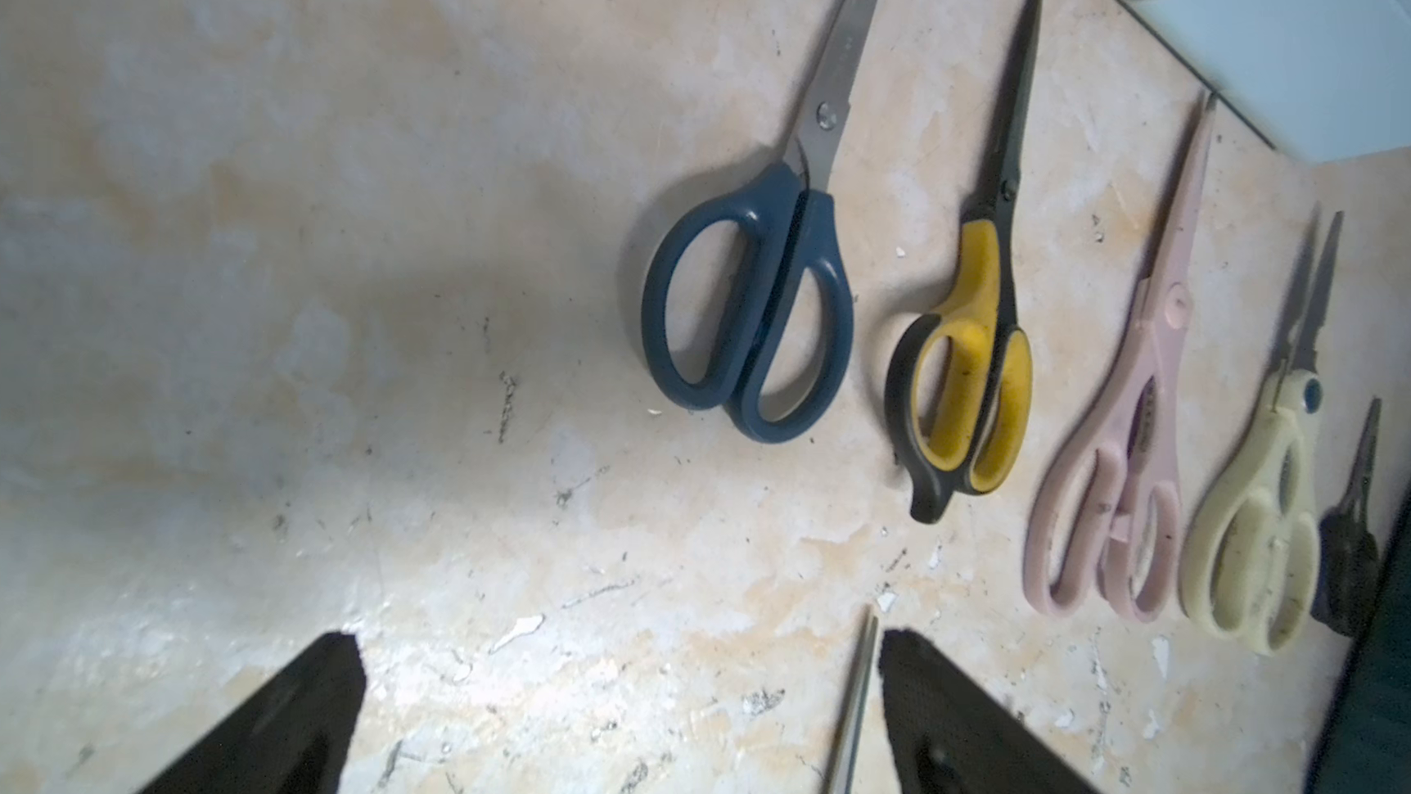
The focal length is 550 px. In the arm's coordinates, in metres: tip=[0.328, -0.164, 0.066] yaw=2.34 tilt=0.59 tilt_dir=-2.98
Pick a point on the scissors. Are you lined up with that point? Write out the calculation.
Scissors: pixel (783, 209)
Spot straight below the gripper: (563, 553)
Error right in the image ≈ 0.057 m
Error up in the image ≈ 0.086 m
Image right, in the arm's axes = (cos(yaw), sin(yaw)) = (cos(2.34), sin(2.34)) = (-0.696, 0.718)
Image up, in the arm's axes = (-sin(yaw), cos(yaw)) = (-0.718, -0.696)
Move = error right * image right + error up * image up = 0.057 * (-0.696, 0.718) + 0.086 * (-0.718, -0.696) = (-0.101, -0.019) m
Goal = tip + move = (0.328, -0.164) + (-0.101, -0.019) = (0.227, -0.183) m
Distance to move = sqrt((-0.101)^2 + (-0.019)^2) = 0.103 m
Lined up (within 0.02 m)? 0.103 >= 0.02, so no
